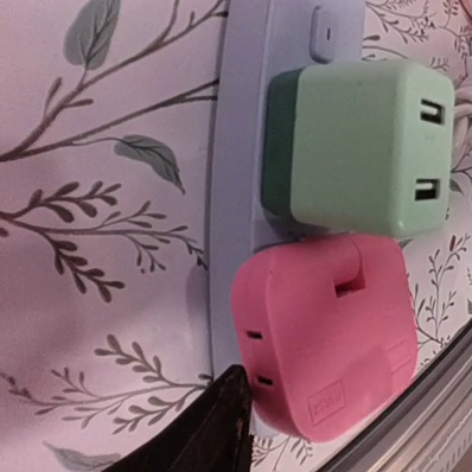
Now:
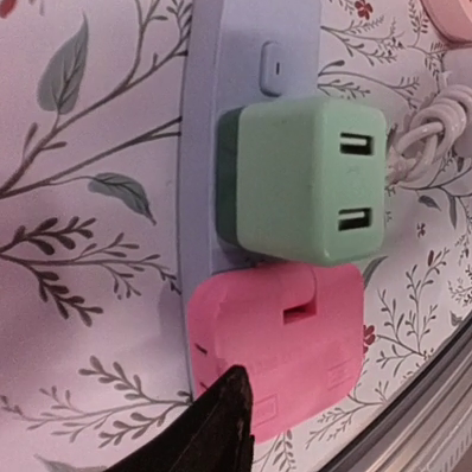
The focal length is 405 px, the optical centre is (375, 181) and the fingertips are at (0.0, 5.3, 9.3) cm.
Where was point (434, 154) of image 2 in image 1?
[465, 137]
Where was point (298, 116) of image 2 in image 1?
[376, 78]
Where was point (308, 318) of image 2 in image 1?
[359, 295]
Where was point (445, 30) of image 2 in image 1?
out of view
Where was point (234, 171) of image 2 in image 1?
[289, 136]
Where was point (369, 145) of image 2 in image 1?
[440, 114]
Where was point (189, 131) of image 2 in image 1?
[229, 94]
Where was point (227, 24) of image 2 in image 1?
out of view
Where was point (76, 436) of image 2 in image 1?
[89, 422]
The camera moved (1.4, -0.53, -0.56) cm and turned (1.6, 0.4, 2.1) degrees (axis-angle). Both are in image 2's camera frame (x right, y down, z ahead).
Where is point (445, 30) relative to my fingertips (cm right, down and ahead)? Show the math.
Same point in image 1: out of view, so can't triangulate
Depth by eye ≈ 26.7 cm
Right of the camera ≈ 4.9 cm
Down from the camera ≈ -10.6 cm
Offset = (right, down, depth) − fingertips = (4.9, -10.6, 26.7) − (0.0, 5.3, 9.3) = (4.9, -15.9, 17.4) cm
Between the fingers? no
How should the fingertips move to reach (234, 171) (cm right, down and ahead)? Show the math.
Same point in image 1: (289, 136)
Lens distortion: too large to triangulate
Depth by eye ≈ 11.2 cm
Right of the camera ≈ -4.1 cm
Down from the camera ≈ -0.3 cm
Offset = (right, down, depth) − fingertips = (-4.1, -0.3, 11.2) − (0.0, 5.3, 9.3) = (-4.1, -5.6, 1.9) cm
Between the fingers? no
